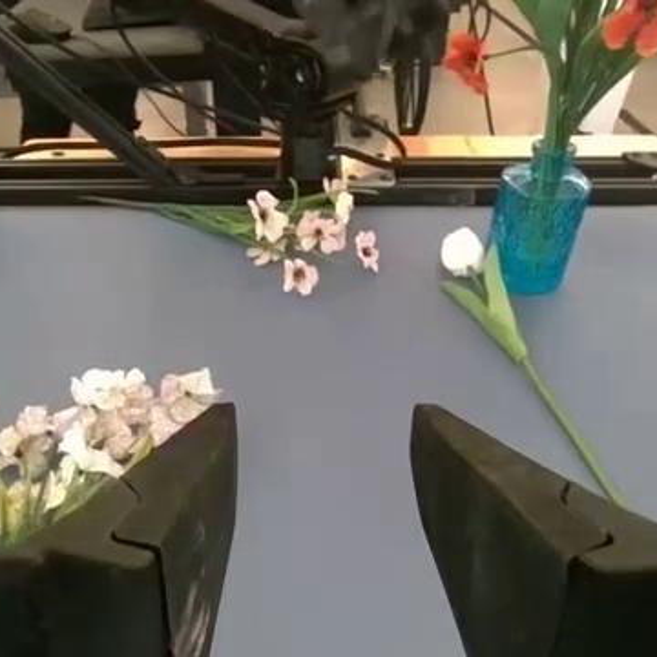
1. A person stands in front of the camera, facing it. Which of their hands, right or left, is farther from the green stem at (x=528, y=365)? Format: JSON
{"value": "right"}
2. Trimming the image from the top edge downward, which of the green stem at (x=528, y=365) or the blue vase at (x=544, y=188) stays visible longer? Format: JSON
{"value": "the green stem"}
3. In image coordinates where y increases downward, which object has the bigger y value: the white tulip at (x=464, y=254) or the green stem at (x=528, y=365)? Format: JSON
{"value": "the green stem"}
